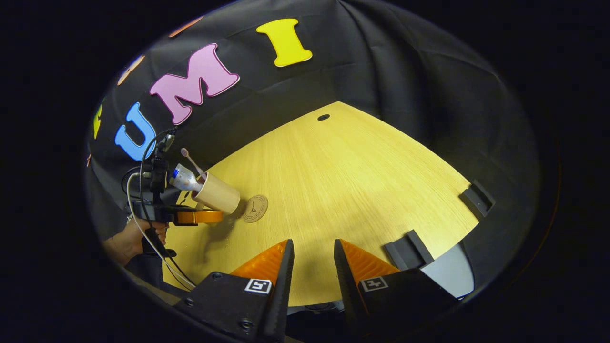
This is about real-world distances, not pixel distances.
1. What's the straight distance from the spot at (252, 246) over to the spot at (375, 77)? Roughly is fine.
88 centimeters
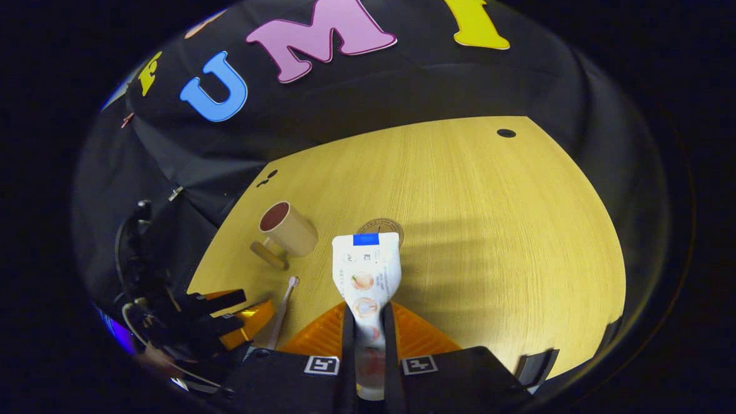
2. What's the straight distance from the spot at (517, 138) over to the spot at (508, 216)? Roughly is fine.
32 centimeters
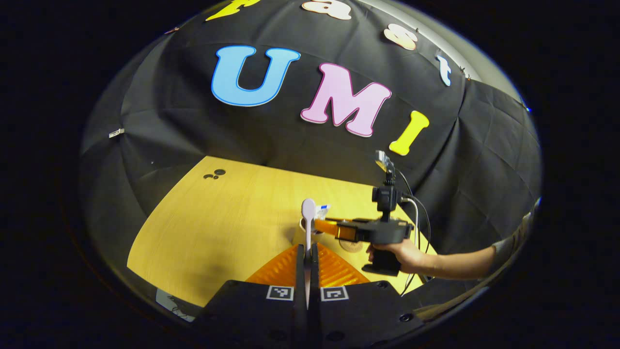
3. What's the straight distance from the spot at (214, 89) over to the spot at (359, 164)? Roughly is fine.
78 centimeters
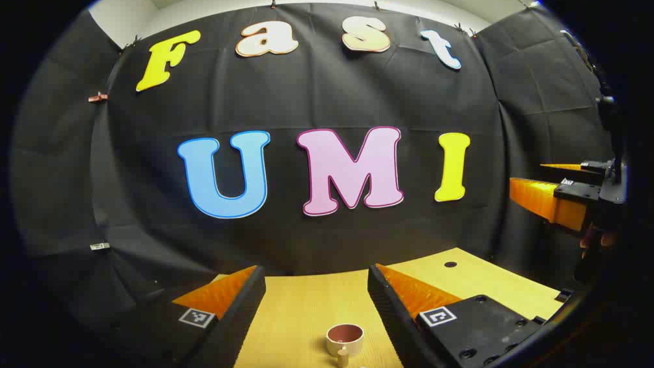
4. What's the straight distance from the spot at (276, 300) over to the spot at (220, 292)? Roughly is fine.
60 centimeters
